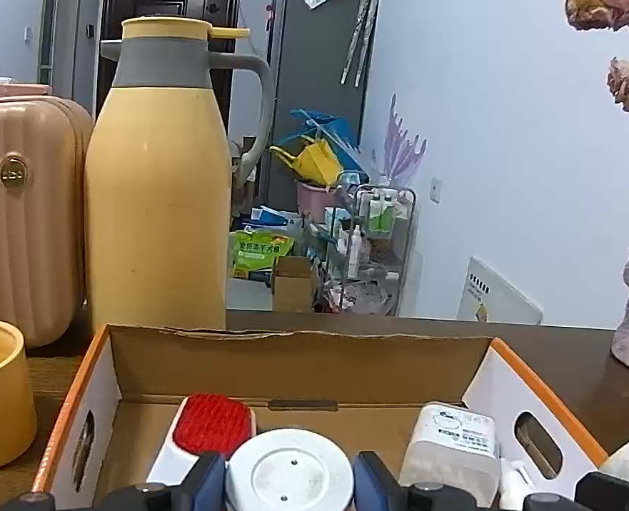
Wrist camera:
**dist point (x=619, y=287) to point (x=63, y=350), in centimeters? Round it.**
Roughly 99 cm in a straight line.

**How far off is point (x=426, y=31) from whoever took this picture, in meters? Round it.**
About 2.08 m.

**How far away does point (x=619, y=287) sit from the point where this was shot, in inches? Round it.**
That's 38 in.

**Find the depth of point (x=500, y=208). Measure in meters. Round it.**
Roughly 1.47 m.

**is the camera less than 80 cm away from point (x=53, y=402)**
Yep

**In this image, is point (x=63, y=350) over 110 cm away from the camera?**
Nope

